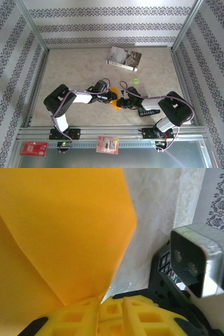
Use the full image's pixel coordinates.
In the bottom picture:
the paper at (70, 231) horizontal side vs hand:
left
